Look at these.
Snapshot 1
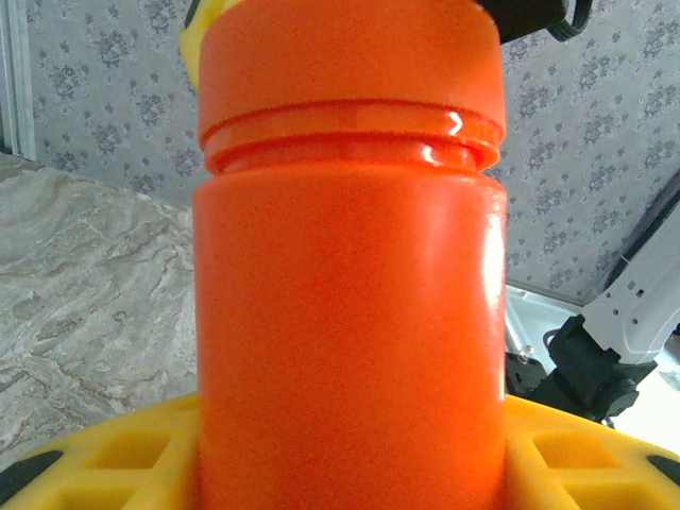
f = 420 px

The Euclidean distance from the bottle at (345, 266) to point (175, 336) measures 41.7 centimeters.
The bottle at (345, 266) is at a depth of 4.9 centimeters.
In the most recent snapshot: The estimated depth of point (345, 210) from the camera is 4.9 centimeters.
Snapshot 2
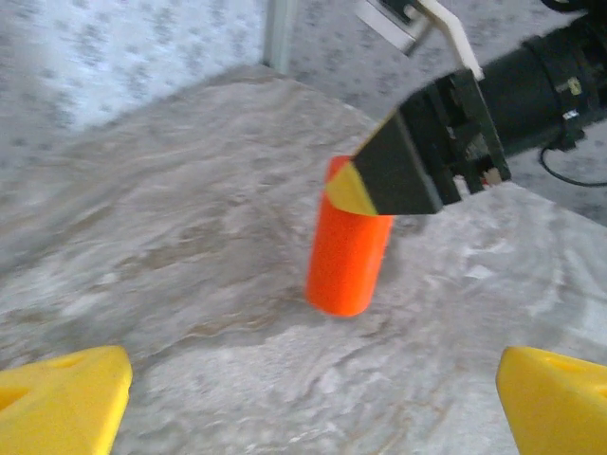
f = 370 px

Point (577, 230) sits 53.3 centimeters from the camera.
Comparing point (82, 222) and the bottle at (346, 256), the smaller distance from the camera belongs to the bottle at (346, 256).
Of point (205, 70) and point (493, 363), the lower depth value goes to point (493, 363).
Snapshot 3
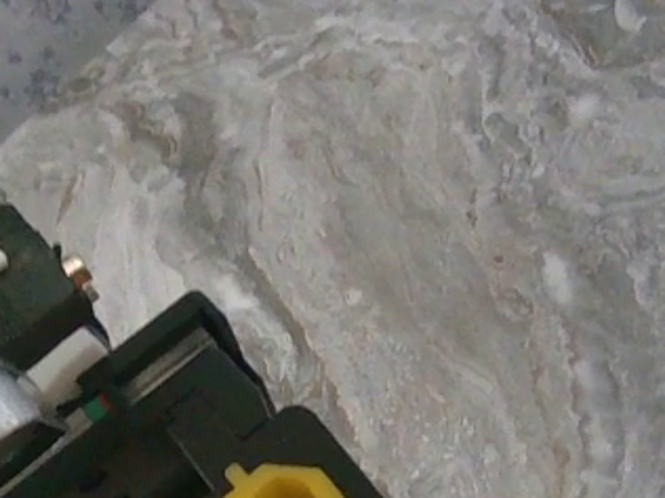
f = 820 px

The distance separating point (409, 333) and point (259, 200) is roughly 15.1 centimeters.
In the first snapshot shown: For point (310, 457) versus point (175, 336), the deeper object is point (175, 336).
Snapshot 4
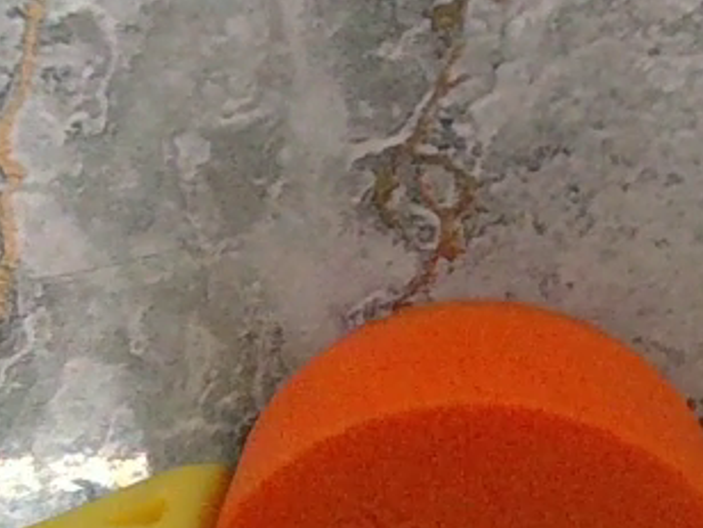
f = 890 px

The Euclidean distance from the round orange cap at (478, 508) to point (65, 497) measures 5.2 centimeters.
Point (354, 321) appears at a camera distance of 9.2 centimeters.
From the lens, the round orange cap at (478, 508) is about 7.5 centimeters away.
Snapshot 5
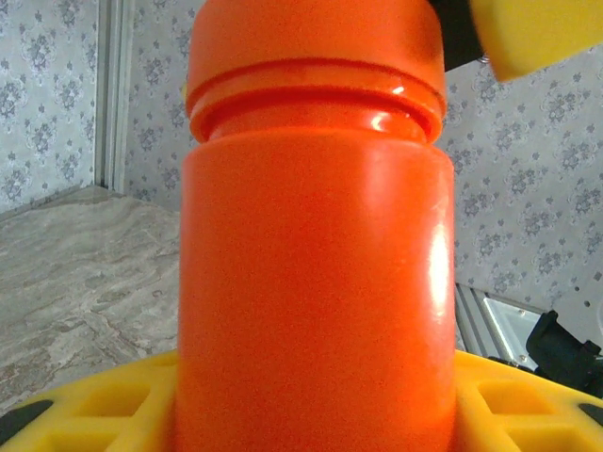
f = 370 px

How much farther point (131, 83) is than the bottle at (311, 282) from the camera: 64.5 centimeters.
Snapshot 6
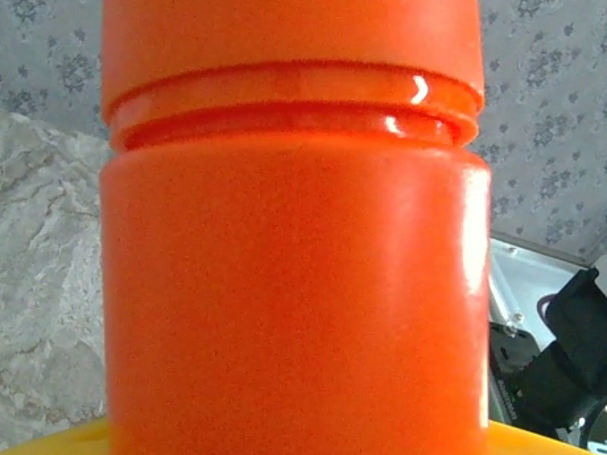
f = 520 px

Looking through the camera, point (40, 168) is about 50.1 centimeters away.
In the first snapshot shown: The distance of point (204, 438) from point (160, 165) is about 67.0 centimeters.
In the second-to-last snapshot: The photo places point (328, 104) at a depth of 5.5 centimeters.
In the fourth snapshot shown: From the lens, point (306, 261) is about 9.0 centimeters away.
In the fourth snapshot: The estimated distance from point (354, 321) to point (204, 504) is 2.3 centimeters.
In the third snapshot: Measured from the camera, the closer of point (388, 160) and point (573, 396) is point (573, 396).
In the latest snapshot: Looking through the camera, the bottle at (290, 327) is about 5.0 centimeters away.
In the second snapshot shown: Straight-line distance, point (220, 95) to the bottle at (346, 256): 46.2 centimeters.
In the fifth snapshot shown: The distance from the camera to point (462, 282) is 73.6 centimeters.
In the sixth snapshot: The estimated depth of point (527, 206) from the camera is 74.8 centimeters.
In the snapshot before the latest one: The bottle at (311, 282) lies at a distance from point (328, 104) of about 2.7 centimeters.
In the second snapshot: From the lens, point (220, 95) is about 61.2 centimeters away.
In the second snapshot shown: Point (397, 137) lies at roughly 19.2 centimeters from the camera.
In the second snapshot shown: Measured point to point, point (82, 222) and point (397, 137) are 34.9 centimeters apart.
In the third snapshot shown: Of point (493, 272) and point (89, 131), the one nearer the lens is point (493, 272).
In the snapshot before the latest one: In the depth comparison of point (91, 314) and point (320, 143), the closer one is point (320, 143).
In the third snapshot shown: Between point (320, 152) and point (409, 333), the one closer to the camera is point (409, 333).
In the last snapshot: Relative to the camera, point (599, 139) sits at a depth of 69.3 centimeters.
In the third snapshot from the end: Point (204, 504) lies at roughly 9.2 centimeters from the camera.
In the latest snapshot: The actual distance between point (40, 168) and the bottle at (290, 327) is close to 52.4 centimeters.
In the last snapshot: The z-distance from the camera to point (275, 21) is 5.1 centimeters.
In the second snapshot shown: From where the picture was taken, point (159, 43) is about 53.4 centimeters away.
